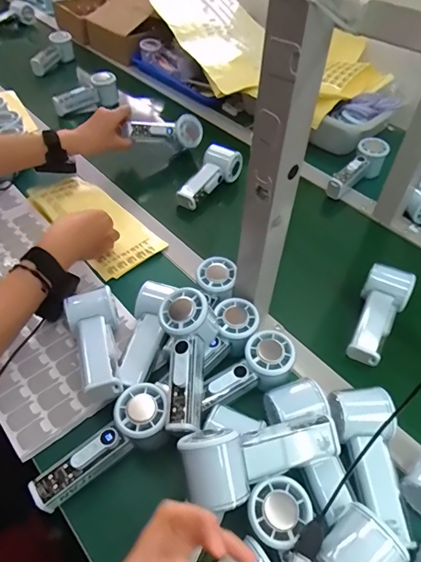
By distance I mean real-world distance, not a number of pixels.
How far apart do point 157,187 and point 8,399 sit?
56.7 centimetres

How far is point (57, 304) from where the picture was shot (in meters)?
0.545

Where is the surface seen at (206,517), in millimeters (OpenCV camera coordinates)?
(-2, 145, 249)

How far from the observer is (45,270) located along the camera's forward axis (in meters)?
0.512

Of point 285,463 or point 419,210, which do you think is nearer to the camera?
point 285,463

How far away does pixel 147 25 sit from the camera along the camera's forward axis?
1110 mm

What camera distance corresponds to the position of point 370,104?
85.0 cm

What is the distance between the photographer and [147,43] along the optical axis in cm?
112.2

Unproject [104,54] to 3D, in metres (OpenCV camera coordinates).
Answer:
(-0.319, -0.683, 1.226)

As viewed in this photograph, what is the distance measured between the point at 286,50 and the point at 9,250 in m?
0.512

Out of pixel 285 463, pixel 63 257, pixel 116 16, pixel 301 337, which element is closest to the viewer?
pixel 285 463

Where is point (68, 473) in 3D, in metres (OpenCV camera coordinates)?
(-0.141, 0.190, 0.402)

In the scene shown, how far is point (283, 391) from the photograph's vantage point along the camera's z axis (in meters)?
0.457

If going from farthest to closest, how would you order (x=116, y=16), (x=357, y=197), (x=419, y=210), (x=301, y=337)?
(x=116, y=16), (x=301, y=337), (x=357, y=197), (x=419, y=210)

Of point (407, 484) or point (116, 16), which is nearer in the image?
point (407, 484)

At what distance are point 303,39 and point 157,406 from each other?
353 mm

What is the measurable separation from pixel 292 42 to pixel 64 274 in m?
0.385

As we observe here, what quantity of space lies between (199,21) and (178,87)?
0.556 feet

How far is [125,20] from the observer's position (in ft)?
4.144

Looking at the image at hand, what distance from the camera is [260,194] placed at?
40.7 centimetres

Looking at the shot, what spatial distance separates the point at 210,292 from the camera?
0.539 meters

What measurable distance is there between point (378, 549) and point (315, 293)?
2.009ft

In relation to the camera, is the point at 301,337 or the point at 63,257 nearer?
the point at 63,257
